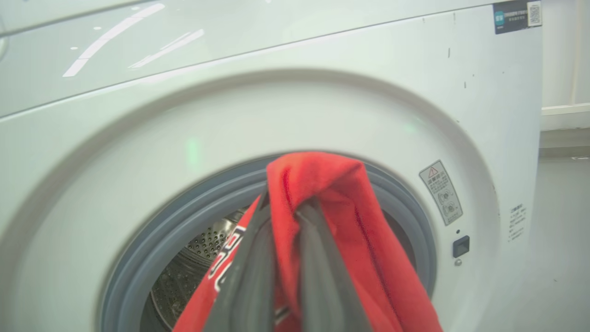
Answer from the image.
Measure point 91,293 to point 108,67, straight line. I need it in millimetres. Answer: About 177 mm, straight-line.
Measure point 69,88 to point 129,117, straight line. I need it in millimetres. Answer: About 34 mm, straight-line.
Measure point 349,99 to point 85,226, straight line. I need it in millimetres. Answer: About 216 mm, straight-line.
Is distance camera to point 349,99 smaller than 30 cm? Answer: yes
